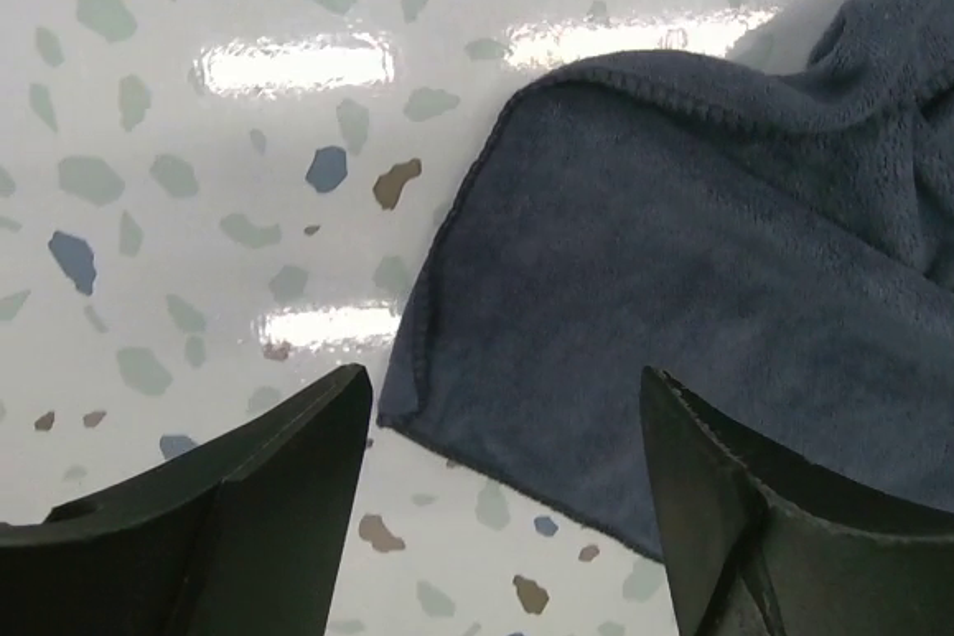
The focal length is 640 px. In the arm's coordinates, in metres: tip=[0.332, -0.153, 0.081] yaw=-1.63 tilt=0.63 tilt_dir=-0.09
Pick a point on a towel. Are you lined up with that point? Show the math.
Towel: pixel (818, 243)
Spot straight below the gripper: (506, 299)
Error right in the image ≈ 0.104 m
Error up in the image ≈ 0.020 m
Image right, in the arm's axes = (cos(yaw), sin(yaw)) = (cos(-1.63), sin(-1.63)) = (-0.059, -0.998)
Image up, in the arm's axes = (-sin(yaw), cos(yaw)) = (0.998, -0.059)
Move = error right × image right + error up × image up = 0.104 × (-0.059, -0.998) + 0.020 × (0.998, -0.059) = (0.014, -0.105) m
Goal = tip + move = (0.332, -0.153) + (0.014, -0.105) = (0.346, -0.258) m
Length of the move = √(0.014² + (-0.105)²) = 0.106 m
Lined up (within 0.02 m)? 0.106 ≥ 0.02, so no
